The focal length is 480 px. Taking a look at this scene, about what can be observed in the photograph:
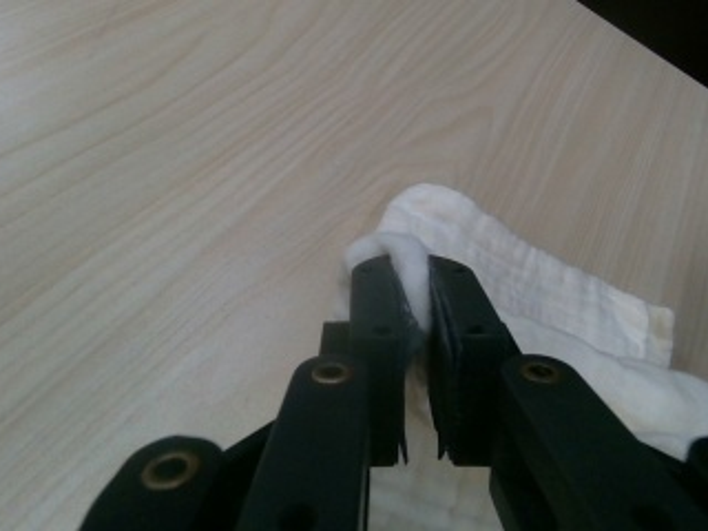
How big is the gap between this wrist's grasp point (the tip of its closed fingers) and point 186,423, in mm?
88

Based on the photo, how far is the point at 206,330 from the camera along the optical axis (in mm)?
171

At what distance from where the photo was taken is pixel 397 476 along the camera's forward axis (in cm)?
16.4

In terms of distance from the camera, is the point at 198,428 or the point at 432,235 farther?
the point at 432,235

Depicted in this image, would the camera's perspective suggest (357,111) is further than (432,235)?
Yes

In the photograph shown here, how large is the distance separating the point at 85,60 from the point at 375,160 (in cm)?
13.7

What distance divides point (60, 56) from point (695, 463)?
0.257 m

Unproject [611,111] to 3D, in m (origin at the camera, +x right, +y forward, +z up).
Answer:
(0.173, 0.317, 0.103)

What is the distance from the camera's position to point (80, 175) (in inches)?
7.35

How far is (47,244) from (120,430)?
7.2 cm

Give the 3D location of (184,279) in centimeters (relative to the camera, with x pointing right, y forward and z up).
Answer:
(-6.2, 17.8, -0.5)

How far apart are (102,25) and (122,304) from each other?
14.5cm

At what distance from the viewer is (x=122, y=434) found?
148 mm

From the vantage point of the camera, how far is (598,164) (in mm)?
284

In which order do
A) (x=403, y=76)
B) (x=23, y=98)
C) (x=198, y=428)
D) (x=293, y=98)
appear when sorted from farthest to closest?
(x=403, y=76)
(x=293, y=98)
(x=23, y=98)
(x=198, y=428)

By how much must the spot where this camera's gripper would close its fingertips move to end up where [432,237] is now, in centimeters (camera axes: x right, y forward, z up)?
(2.3, 9.9, 2.0)

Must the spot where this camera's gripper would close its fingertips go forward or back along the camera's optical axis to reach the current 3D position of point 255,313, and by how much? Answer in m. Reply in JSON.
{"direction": "forward", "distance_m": 0.066}

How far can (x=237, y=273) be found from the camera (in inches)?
7.28

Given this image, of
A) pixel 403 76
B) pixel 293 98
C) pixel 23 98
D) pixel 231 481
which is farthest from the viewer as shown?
pixel 403 76

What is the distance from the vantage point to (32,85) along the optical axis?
0.657ft

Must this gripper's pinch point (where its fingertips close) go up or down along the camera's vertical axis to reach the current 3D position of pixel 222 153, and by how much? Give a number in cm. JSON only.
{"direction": "up", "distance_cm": 5.6}

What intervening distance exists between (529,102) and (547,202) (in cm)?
7.9

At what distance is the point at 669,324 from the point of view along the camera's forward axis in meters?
0.230

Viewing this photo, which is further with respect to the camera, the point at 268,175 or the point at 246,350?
the point at 268,175

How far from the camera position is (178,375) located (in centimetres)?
16.1

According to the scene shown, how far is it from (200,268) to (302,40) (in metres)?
0.150

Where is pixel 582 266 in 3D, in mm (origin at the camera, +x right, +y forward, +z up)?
(115, 238, -1)
